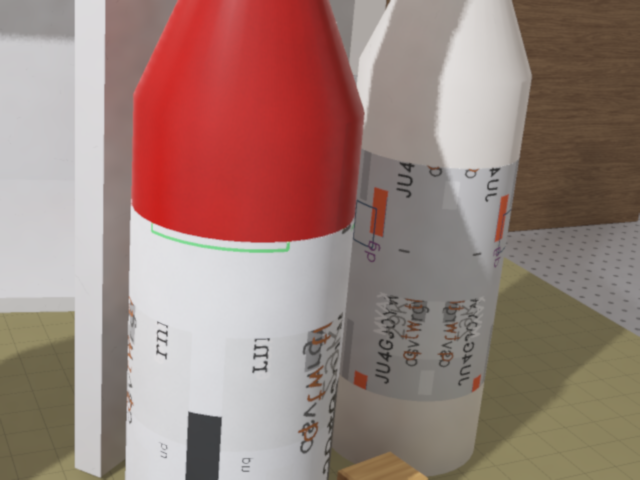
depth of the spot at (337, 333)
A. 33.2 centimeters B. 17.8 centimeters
A
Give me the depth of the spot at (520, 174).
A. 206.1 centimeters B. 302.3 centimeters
B
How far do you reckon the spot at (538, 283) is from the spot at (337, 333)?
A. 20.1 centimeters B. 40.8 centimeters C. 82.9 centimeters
B
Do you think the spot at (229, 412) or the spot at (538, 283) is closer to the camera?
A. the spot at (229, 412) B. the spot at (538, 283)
A
